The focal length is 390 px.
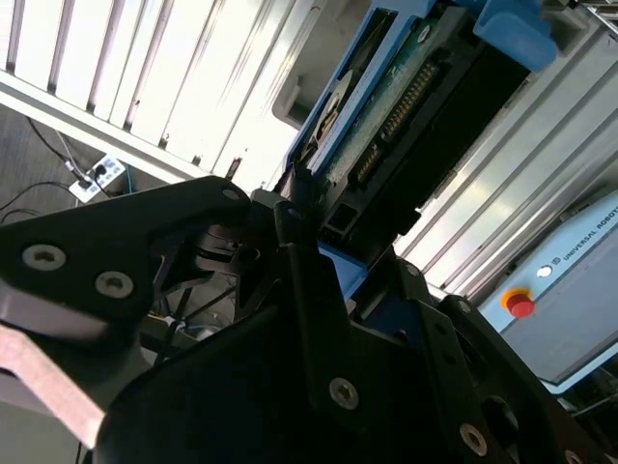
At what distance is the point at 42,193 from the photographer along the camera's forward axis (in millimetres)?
1405

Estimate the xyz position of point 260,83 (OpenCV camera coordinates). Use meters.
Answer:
(-0.048, -0.149, 0.388)

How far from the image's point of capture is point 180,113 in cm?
40.6

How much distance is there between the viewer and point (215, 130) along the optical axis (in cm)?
41.4

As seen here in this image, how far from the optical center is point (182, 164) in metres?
0.434

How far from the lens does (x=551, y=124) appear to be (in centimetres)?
40.3

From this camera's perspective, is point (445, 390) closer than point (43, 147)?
Yes

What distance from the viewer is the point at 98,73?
1.264 ft

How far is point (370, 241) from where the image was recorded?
0.408ft

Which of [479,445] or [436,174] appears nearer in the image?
[479,445]

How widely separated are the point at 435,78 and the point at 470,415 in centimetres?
8.1

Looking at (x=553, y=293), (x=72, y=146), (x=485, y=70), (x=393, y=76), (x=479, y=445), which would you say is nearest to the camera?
(x=479, y=445)

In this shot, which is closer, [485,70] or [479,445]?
[479,445]

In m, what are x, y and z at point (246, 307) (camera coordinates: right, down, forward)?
(-0.016, 0.021, 0.102)

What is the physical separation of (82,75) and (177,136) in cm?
10.7

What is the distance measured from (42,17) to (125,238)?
1.330ft

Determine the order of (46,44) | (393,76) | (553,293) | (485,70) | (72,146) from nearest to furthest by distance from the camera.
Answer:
(485,70) → (393,76) → (46,44) → (553,293) → (72,146)

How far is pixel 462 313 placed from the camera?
115 mm

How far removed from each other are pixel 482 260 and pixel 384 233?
429mm

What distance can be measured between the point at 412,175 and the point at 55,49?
0.415m

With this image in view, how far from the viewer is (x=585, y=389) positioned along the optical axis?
1782 mm

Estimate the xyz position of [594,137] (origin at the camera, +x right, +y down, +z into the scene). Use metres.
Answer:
(0.311, -0.100, 0.410)

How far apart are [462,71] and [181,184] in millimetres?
79
